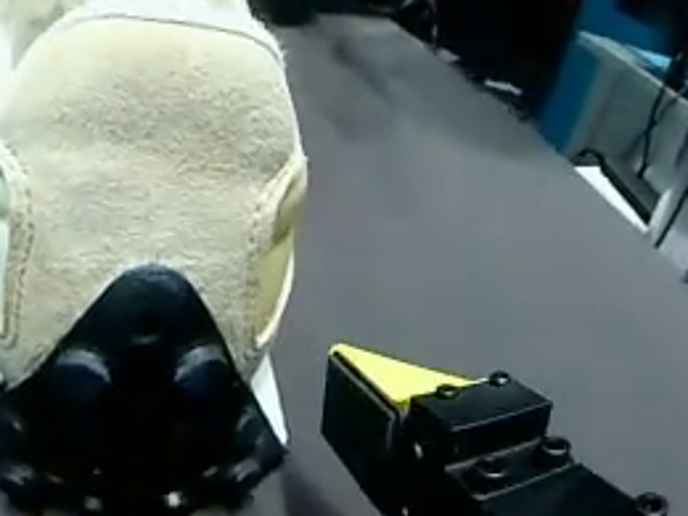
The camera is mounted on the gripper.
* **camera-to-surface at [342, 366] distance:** 4.5 in.
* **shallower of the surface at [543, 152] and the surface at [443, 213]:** The surface at [443, 213].
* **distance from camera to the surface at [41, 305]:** 3.8 in.
